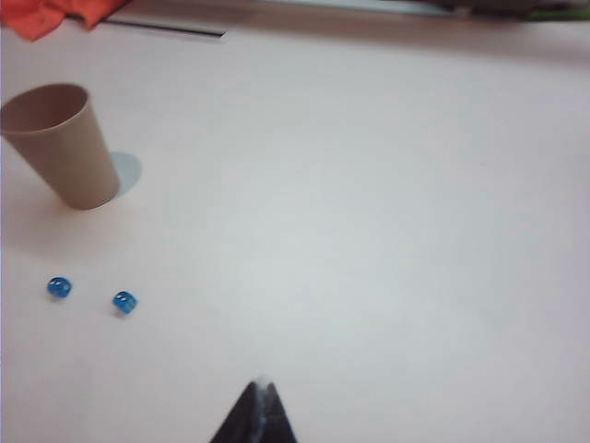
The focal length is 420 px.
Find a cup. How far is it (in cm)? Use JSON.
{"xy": [60, 146], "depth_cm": 32.7}
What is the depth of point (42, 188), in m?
0.409
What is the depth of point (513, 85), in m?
0.480
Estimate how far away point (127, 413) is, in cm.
26.2
